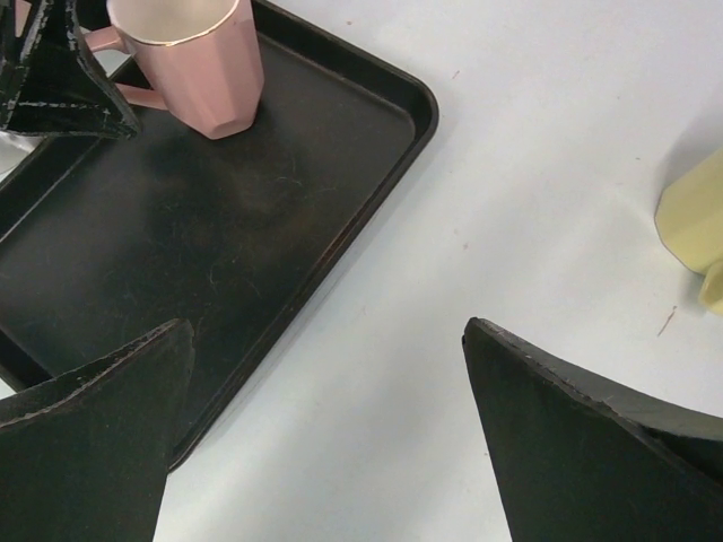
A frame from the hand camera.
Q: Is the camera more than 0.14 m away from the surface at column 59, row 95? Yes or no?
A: yes
